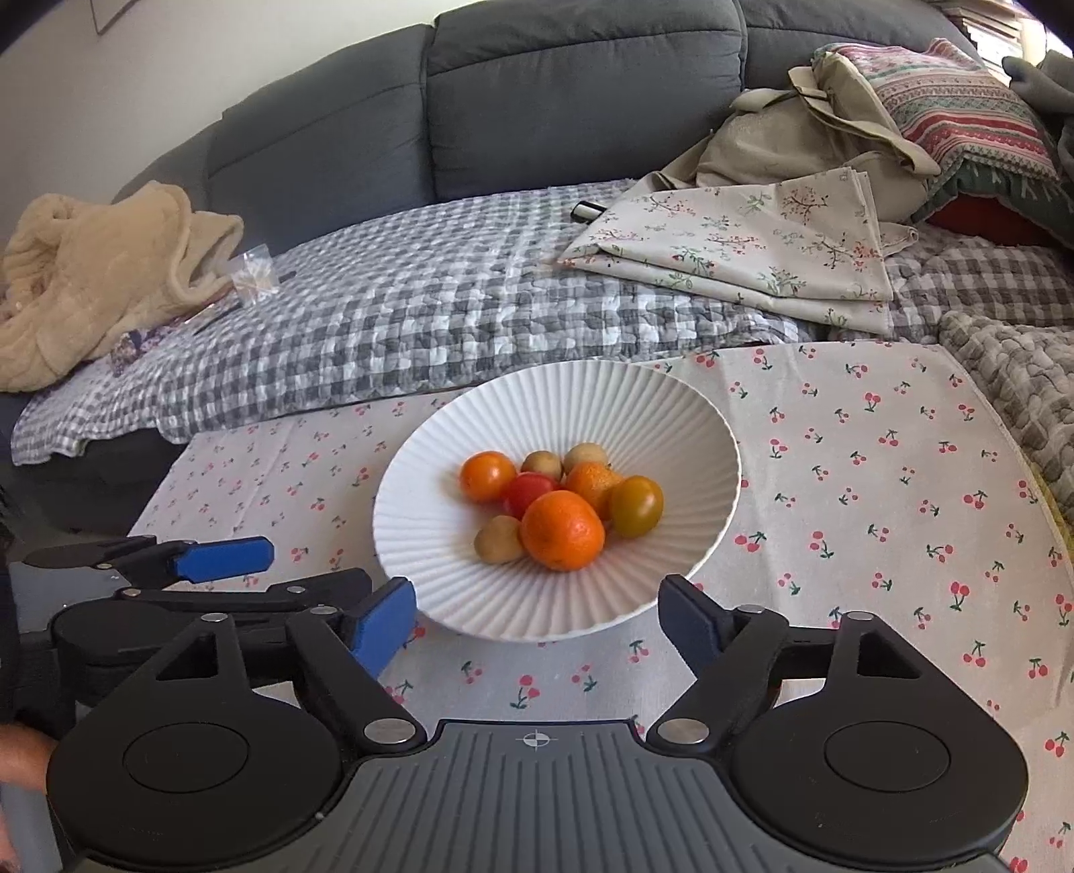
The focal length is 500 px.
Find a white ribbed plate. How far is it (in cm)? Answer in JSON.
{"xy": [658, 428], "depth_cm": 31.2}
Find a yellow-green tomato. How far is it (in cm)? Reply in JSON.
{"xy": [636, 498], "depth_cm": 25.5}
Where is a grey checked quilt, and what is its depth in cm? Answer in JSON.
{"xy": [445, 295], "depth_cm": 46.3}
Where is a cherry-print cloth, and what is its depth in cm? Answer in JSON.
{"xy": [889, 495], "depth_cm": 25.3}
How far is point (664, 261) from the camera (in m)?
0.402
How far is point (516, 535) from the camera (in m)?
0.266
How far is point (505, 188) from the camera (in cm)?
77.9
